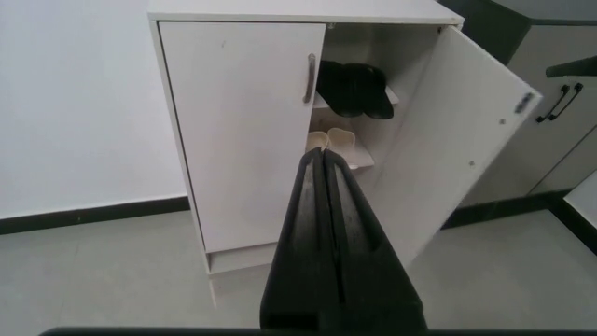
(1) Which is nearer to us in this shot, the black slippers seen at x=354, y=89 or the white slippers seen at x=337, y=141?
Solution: That's the black slippers.
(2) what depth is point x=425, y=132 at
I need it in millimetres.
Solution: The camera is 639 millimetres from point x=425, y=132.
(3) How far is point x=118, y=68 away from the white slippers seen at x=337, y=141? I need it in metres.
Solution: I get 0.578 metres.
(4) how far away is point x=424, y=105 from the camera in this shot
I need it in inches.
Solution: Roughly 24.8 inches.
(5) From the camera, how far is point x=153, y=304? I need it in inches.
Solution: 34.2 inches.
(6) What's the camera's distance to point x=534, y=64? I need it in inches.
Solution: Roughly 25.6 inches from the viewpoint.
